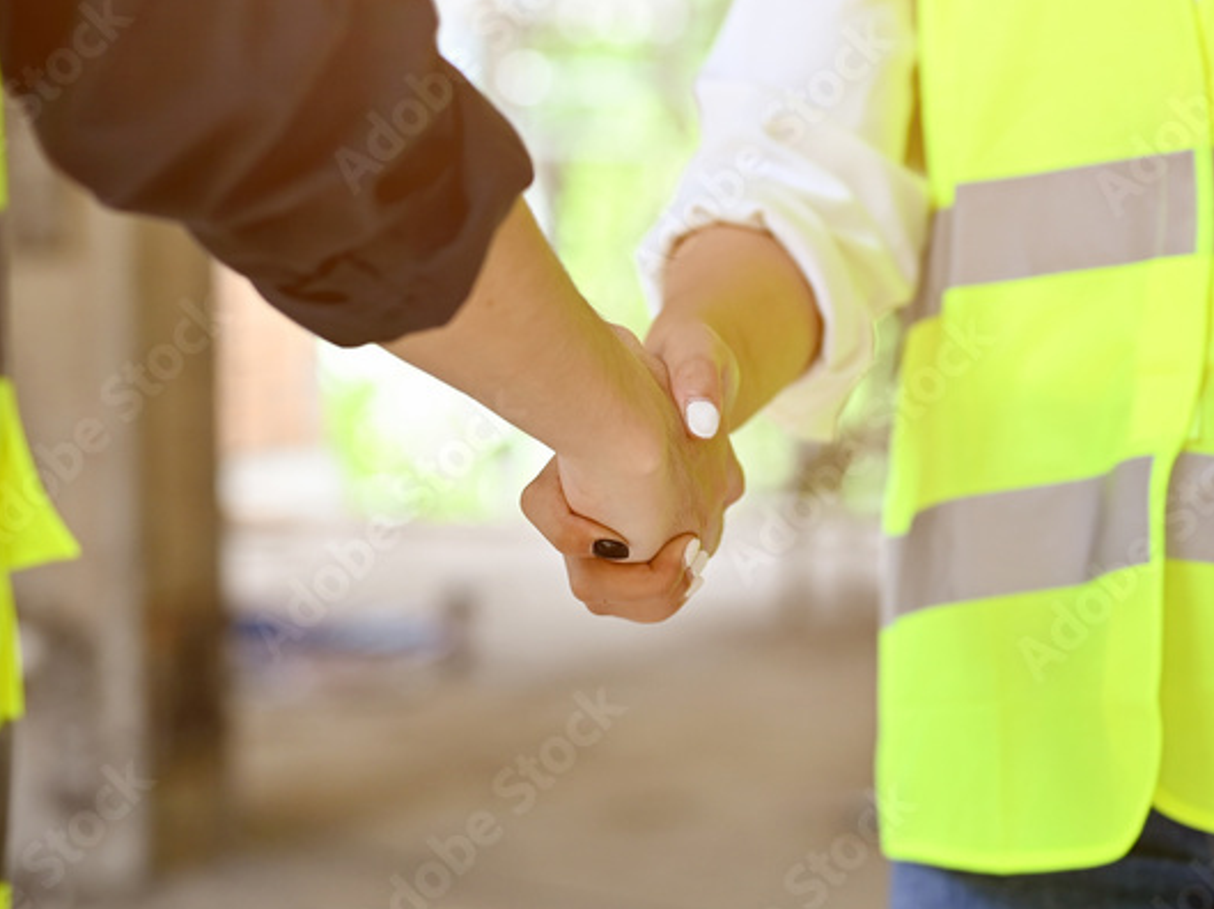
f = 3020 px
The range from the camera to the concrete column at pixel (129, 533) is 4.913 meters.
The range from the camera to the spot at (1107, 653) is 1.701 meters.
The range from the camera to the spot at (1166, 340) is 1.697 meters.
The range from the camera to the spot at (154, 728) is 4.943 meters.
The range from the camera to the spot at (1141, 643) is 1.674 meters.
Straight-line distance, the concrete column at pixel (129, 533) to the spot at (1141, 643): 3.410 meters.
